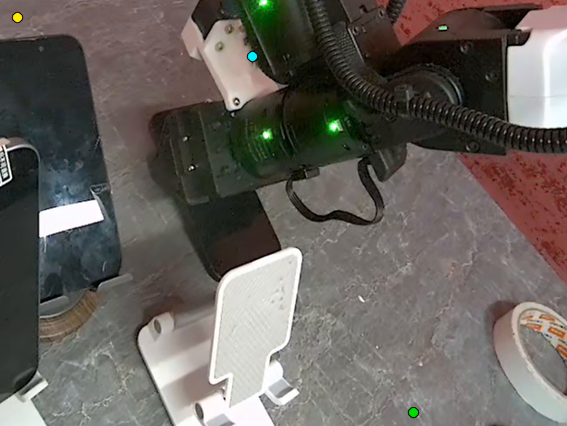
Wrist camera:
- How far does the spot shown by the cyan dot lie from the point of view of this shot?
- 0.440 m.
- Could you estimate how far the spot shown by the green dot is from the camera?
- 0.508 m.
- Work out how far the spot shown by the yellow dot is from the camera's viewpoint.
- 0.522 m.
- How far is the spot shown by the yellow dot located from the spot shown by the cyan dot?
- 0.254 m.
